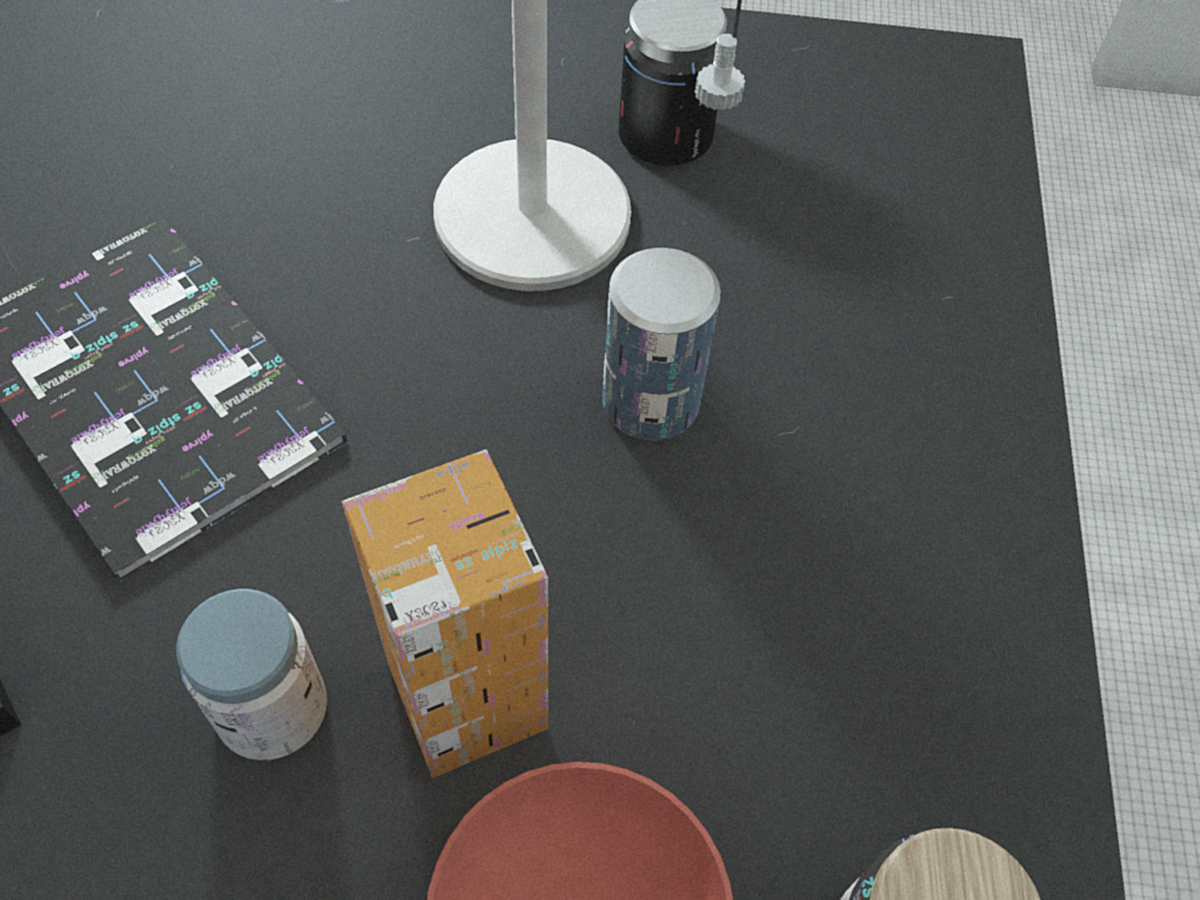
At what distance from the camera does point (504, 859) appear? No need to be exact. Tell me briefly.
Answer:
63 cm.
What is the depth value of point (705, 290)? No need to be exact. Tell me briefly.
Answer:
Roughly 71 cm from the viewpoint.
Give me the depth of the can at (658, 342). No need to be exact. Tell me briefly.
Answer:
About 70 cm.
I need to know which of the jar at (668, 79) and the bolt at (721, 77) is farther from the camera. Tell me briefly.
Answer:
Looks like the jar.
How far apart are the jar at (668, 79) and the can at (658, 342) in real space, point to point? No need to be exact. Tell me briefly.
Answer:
Best guess: 25 cm.
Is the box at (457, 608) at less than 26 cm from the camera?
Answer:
No
